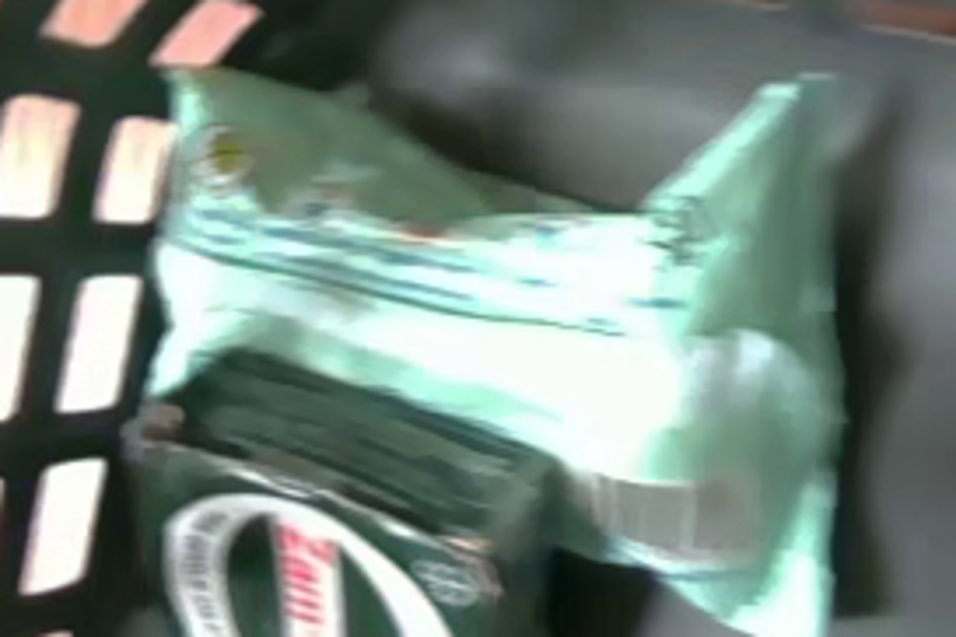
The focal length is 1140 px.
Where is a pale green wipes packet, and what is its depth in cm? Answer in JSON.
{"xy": [614, 334], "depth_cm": 15.0}
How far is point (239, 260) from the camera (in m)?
0.176
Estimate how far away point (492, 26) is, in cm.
19.4
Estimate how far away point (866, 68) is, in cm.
17.3
